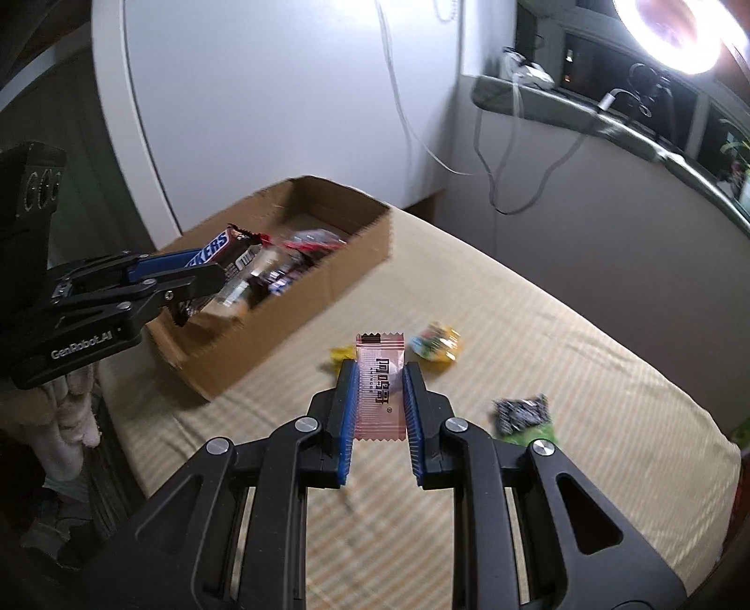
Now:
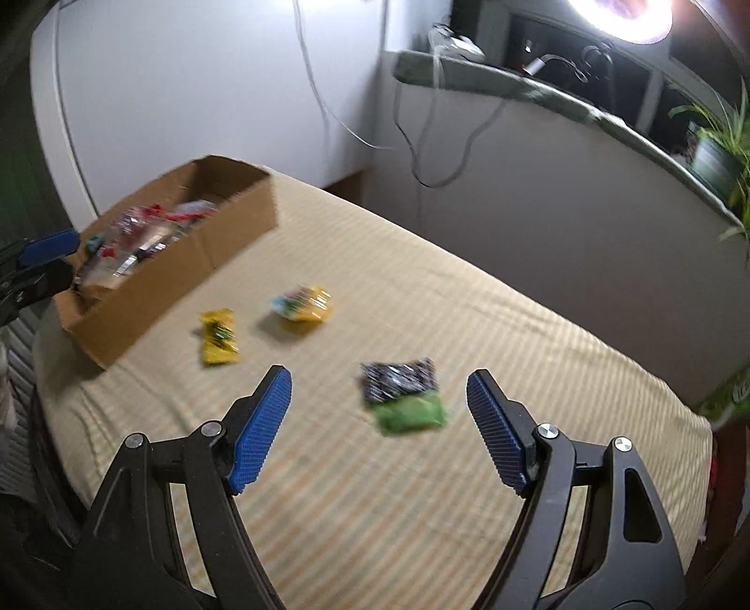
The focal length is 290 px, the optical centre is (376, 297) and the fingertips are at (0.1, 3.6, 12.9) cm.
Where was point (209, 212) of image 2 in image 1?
[336, 245]
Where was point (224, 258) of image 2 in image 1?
[342, 290]
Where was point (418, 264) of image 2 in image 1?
[527, 306]
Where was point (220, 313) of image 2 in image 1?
[350, 349]
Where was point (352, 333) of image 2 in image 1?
[480, 372]
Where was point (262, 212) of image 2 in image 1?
[381, 245]
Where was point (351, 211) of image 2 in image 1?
[459, 248]
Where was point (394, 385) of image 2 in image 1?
[521, 419]
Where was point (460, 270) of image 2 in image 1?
[559, 312]
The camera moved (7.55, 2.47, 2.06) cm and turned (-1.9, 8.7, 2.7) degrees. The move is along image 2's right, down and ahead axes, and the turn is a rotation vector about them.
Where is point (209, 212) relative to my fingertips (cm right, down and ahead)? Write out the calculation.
Match in image 1: (336, 245)
Lens distortion: too large to triangulate
Depth ≈ 22.0 cm
Right of the camera ≈ -15.0 cm
Down from the camera ≈ -7.6 cm
Offset = (right, down, depth) − fingertips = (-15.0, -7.6, 22.0) − (0.1, 3.6, 12.9) = (-15.1, -11.2, 9.1) cm
Between the fingers? no
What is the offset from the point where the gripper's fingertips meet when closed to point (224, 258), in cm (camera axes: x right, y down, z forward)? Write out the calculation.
Match in image 1: (342, 290)
Lens distortion: too large to triangulate
Depth ≈ 26.2 cm
Right of the camera ≈ -15.4 cm
Down from the camera ≈ -3.9 cm
Offset = (right, down, depth) − fingertips = (-15.4, -3.9, 26.2) − (0.1, 3.6, 12.9) = (-15.5, -7.5, 13.3) cm
Between the fingers? no
